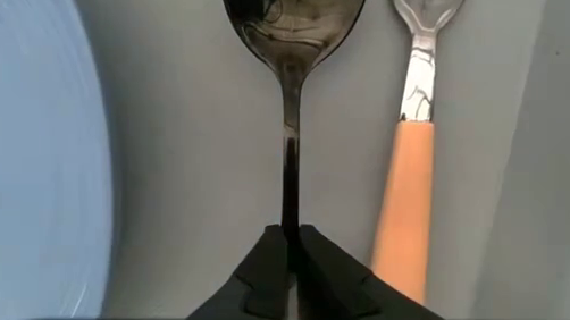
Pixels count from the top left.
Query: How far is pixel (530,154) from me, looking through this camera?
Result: I'd estimate 11 cm.
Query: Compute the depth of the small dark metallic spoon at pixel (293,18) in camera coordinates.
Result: The depth is 10 cm.
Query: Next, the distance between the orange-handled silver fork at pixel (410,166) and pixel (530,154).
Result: They're about 4 cm apart.
